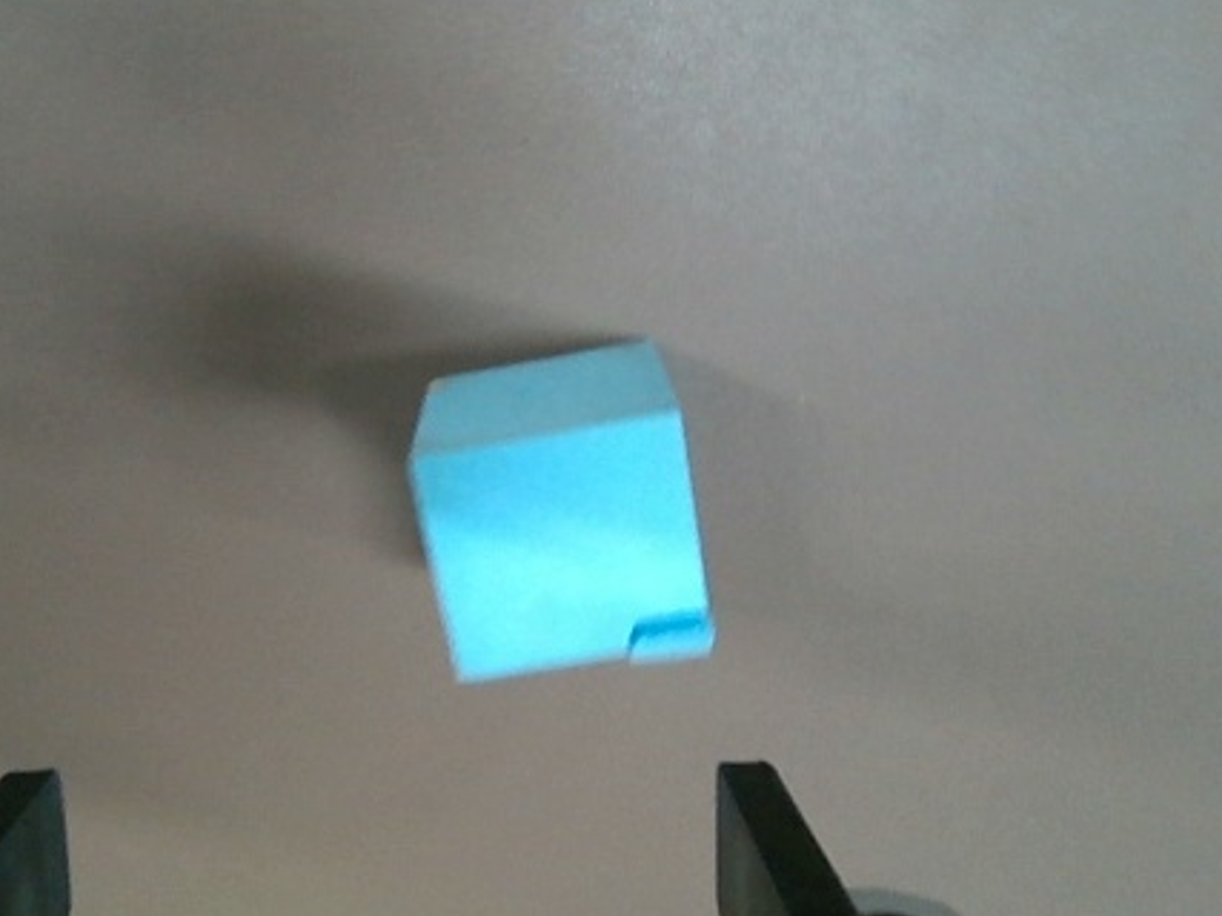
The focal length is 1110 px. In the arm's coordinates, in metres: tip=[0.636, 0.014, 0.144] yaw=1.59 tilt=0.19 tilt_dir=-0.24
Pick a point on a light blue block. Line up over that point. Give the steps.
Light blue block: pixel (553, 488)
Where the gripper would land: (437, 509)
Gap right in the image ≈ 0.026 m
Gap up in the image ≈ 0.005 m
Image right, in the arm's axes = (cos(yaw), sin(yaw)) = (cos(1.59), sin(1.59)) = (-0.019, 1.000)
Image up, in the arm's axes = (-sin(yaw), cos(yaw)) = (-1.000, -0.019)
Move = gap right · image right + gap up · image up = 0.026 · (-0.019, 1.000) + 0.005 · (-1.000, -0.019) = (-0.005, 0.026) m
Goal = tip + move = (0.636, 0.014) + (-0.005, 0.026) = (0.631, 0.040) m
Length of the move = √((-0.005)² + 0.026²) = 0.026 m
Lined up to begin with (within 0.02 m)? 0.026 ≥ 0.02, so no
